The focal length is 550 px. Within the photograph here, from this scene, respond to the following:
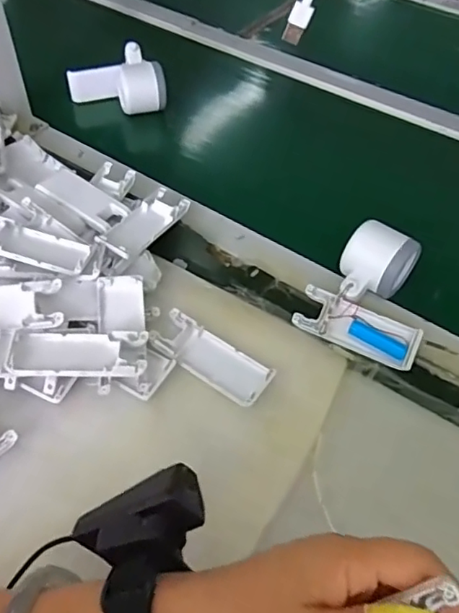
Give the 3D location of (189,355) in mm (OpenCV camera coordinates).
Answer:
(-33, 40, 455)

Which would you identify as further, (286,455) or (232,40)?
(232,40)

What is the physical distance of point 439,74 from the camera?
864 mm

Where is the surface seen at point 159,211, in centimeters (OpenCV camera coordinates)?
(-7.1, -9.6, 55.1)

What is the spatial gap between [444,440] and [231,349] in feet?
0.584

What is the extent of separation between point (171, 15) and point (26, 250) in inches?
22.15

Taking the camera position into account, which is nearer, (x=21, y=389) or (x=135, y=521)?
(x=135, y=521)

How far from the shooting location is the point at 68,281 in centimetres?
47.6

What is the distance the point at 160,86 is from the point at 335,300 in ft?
1.226

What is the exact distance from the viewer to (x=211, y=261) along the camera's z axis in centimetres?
54.3

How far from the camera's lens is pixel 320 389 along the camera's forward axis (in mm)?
453

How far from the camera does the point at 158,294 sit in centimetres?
49.0

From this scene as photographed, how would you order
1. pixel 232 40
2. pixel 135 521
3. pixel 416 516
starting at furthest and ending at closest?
pixel 232 40, pixel 416 516, pixel 135 521

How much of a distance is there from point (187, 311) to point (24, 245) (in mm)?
156

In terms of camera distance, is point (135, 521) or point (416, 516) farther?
point (416, 516)

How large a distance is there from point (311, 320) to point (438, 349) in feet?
0.373

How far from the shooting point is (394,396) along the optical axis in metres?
0.455

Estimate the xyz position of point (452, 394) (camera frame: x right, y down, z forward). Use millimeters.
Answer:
(184, 73, 467)

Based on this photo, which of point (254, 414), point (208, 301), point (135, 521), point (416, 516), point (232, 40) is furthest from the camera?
point (232, 40)

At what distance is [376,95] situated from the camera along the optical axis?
816mm

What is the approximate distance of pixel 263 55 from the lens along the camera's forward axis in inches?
32.76

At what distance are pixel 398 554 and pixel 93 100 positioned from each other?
65.2 centimetres

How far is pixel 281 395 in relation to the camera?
17.58 inches
